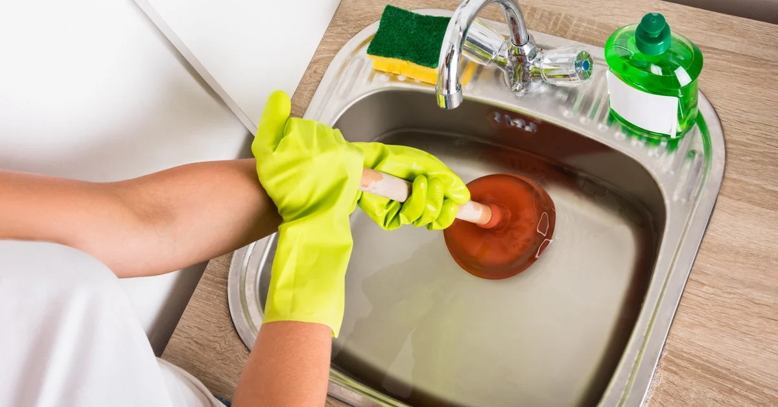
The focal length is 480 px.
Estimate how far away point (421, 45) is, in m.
0.760
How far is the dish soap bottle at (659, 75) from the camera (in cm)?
63.0
